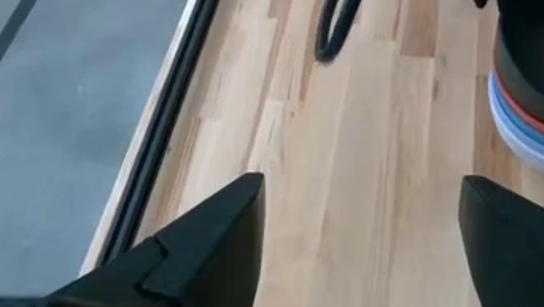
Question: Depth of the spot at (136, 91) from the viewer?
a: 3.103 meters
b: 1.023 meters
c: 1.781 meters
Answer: c

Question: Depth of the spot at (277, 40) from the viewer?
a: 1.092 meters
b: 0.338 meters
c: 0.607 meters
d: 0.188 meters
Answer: c

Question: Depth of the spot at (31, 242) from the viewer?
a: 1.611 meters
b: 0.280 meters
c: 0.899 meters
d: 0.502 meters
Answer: a

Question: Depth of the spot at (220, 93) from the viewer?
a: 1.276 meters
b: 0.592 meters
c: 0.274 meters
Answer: b

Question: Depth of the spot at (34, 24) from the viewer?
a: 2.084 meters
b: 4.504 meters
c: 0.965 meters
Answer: a

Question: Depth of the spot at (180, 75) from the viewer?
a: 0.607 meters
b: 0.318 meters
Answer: a

